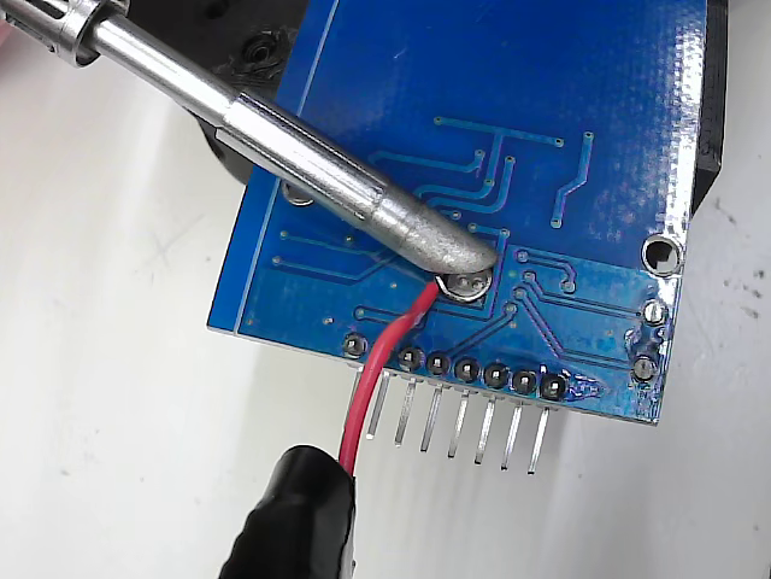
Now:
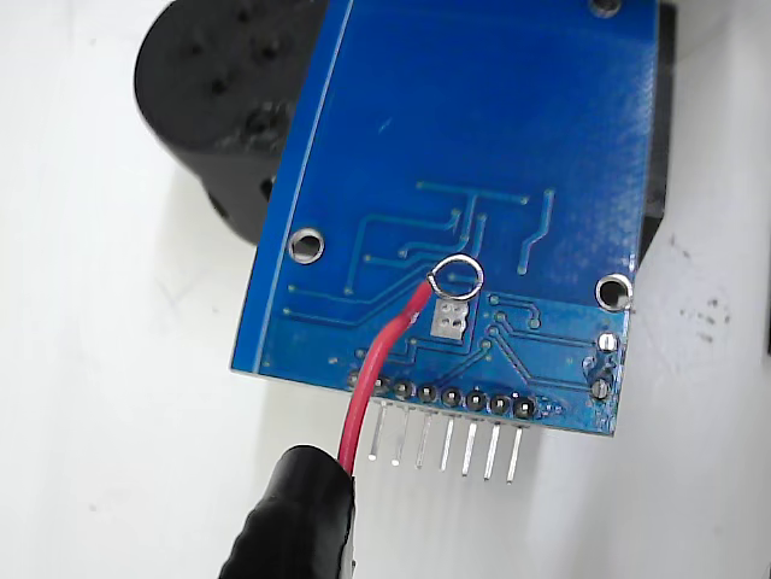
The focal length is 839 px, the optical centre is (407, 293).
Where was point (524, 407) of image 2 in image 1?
[554, 386]
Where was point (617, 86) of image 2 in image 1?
[668, 20]
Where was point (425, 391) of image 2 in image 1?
[436, 362]
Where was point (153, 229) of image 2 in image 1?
[146, 172]
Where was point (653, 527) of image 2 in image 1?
[685, 524]
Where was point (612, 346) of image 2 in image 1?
[660, 318]
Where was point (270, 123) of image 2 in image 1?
[269, 50]
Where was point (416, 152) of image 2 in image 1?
[435, 83]
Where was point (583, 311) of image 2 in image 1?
[627, 275]
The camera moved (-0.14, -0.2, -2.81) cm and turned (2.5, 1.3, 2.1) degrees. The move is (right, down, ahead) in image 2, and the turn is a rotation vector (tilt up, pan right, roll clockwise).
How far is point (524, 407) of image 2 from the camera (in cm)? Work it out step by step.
In image 1: (554, 386)
Lens distortion: small
Corrected for the turn = (554, 386) rotated by (-2.5, -1.3, -2.1) degrees = (539, 418)
Shift in x = 539 - 524 = 15 px
Pixels from centre = 539 - 407 = 132 px
Depth = (focal length * move right - pixels from centre * move ahead) / shift = (839 * (-0.14) - 132 * (-2.81)) / 15 = (-117.46 - (-370.92)) / 15 = 253.46 / 15 = 16.9 cm
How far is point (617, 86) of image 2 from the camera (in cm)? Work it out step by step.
In image 1: (668, 20)
Lens distortion: too large to triangulate
Depth by eye ~ 18.8 cm
